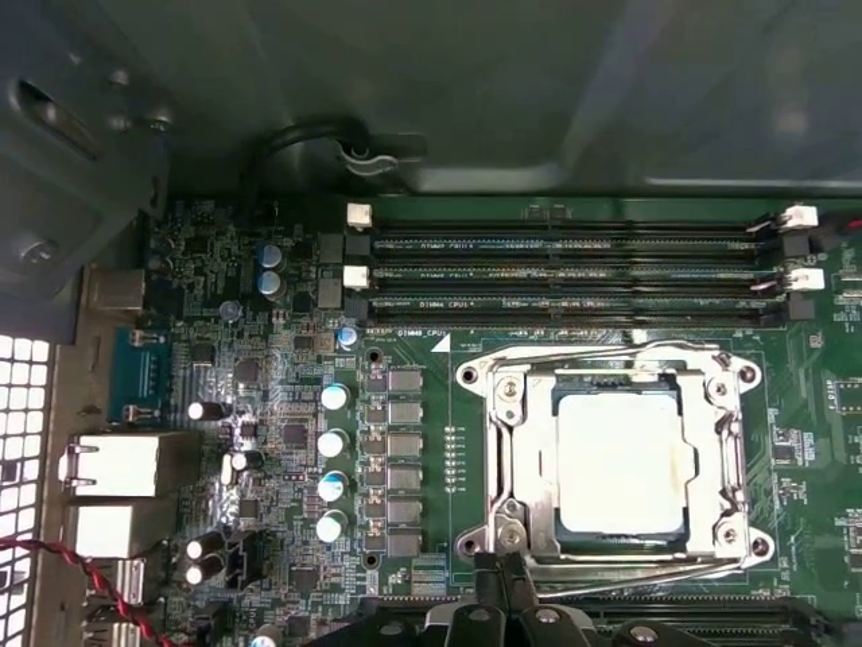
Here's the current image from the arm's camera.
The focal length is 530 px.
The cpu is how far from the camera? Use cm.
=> 17
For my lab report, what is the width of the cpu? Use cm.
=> 4
